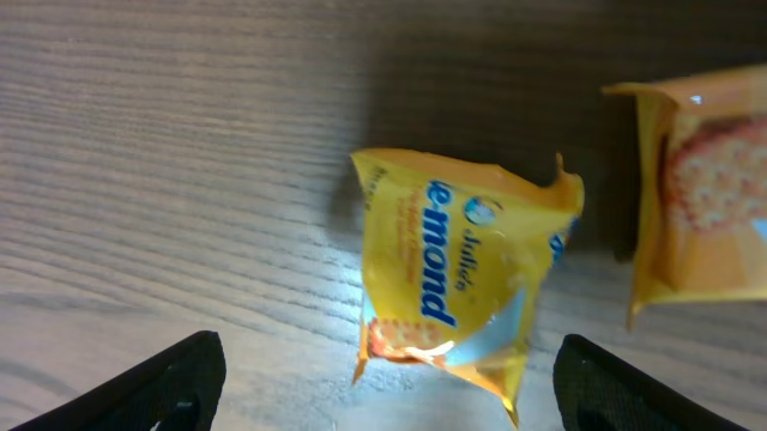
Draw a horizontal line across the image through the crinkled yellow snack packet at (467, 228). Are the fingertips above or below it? below
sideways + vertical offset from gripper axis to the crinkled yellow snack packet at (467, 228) right by 1.9 cm and up by 3.0 cm
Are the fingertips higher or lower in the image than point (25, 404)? higher
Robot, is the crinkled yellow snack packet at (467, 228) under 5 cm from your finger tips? yes
